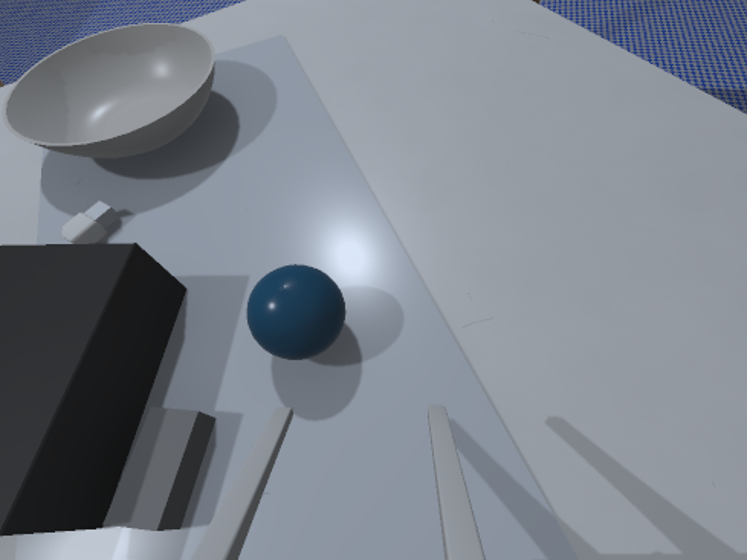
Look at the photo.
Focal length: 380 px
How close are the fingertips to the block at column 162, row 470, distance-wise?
Around 4.9 inches to the block at column 162, row 470.
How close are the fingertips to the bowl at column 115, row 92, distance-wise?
Around 17.4 inches to the bowl at column 115, row 92.
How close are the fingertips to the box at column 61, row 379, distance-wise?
Around 6.0 inches to the box at column 61, row 379.
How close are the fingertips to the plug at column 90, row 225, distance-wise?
Around 11.1 inches to the plug at column 90, row 225.
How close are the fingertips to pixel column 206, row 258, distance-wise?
Around 8.0 inches to pixel column 206, row 258.
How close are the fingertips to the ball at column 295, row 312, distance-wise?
Around 2.8 inches to the ball at column 295, row 312.
